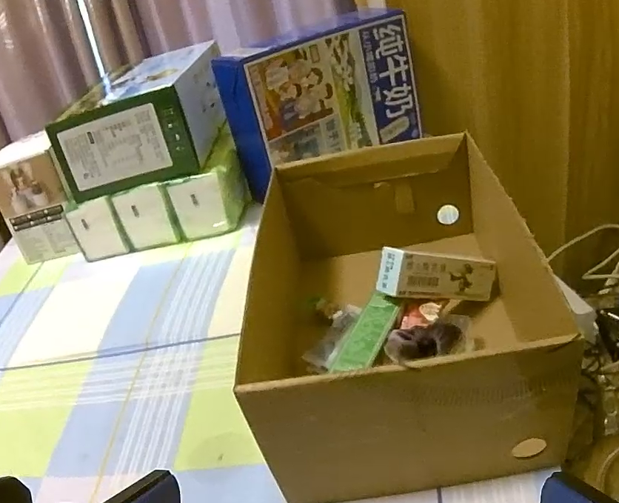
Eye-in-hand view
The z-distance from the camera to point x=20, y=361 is 647 mm.
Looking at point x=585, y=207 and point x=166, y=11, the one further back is point x=166, y=11.
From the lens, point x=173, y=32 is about 1618 mm away.
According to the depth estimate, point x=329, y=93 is 761 mm from the camera.
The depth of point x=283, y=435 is 344 mm.
